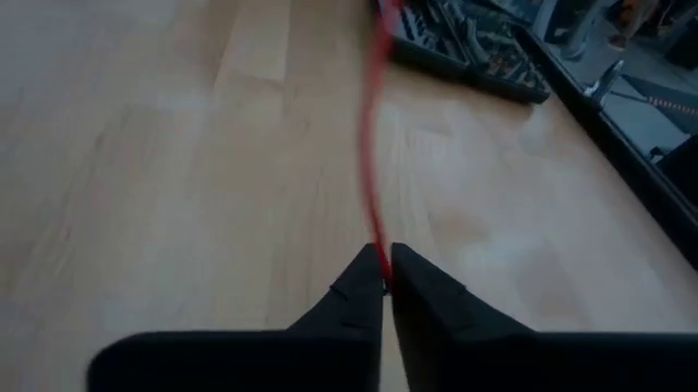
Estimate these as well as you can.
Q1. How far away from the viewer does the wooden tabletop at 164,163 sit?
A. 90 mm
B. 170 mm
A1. B

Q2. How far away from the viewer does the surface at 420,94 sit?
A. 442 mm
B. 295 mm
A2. B

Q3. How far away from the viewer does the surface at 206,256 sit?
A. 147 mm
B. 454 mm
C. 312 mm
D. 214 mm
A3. A

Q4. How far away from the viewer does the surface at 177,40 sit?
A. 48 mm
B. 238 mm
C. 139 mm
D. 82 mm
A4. B

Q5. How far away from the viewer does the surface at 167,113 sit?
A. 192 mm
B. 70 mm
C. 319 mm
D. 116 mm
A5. A

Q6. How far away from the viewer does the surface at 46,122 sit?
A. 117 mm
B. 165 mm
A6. B

